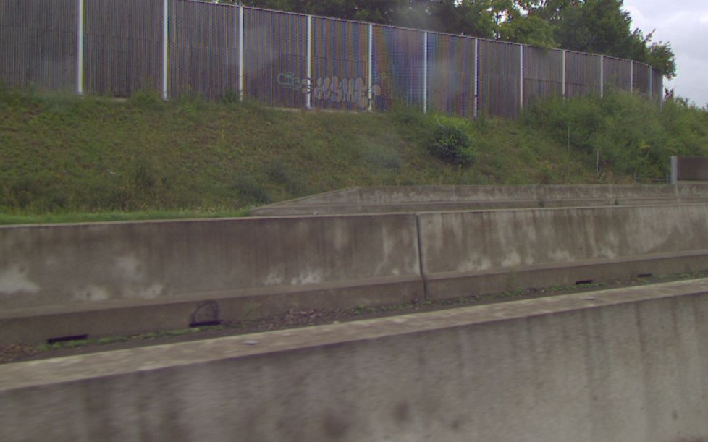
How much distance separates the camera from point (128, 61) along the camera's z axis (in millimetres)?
32372

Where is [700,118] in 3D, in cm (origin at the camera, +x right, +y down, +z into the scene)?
(2797, -809, 5922)

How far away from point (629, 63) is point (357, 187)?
35872 mm

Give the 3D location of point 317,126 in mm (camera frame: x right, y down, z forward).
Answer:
(-1830, -4507, 34866)

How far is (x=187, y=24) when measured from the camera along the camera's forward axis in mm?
33786

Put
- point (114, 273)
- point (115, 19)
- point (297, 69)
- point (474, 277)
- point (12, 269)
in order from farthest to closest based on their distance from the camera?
1. point (297, 69)
2. point (115, 19)
3. point (474, 277)
4. point (114, 273)
5. point (12, 269)

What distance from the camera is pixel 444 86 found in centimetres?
4318

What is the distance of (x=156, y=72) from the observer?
3307 centimetres

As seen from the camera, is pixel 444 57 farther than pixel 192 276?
Yes

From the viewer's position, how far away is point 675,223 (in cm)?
1006

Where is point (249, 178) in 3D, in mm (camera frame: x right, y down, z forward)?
(-4207, -1631, 28343)

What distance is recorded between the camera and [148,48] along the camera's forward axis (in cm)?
3279

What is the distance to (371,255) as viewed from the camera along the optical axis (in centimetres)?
723

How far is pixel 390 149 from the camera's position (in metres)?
35.5

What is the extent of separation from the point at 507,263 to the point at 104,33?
28.3 metres

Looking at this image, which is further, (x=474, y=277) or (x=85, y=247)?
(x=474, y=277)

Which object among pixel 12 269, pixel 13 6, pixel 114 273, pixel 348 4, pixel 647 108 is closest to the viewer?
pixel 12 269

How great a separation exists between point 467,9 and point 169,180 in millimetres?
31108

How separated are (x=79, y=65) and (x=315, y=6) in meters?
15.2

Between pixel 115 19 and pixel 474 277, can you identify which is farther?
pixel 115 19

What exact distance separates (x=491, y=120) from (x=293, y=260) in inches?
1496

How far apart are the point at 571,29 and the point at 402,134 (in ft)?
76.4

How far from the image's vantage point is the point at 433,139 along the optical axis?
36562 mm
